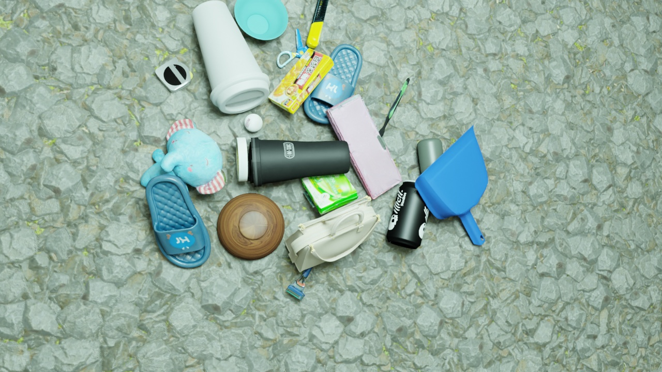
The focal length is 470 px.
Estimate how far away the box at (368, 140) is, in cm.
108.9
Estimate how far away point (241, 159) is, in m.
1.00
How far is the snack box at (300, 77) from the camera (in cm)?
107.0
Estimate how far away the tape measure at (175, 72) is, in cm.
104.0
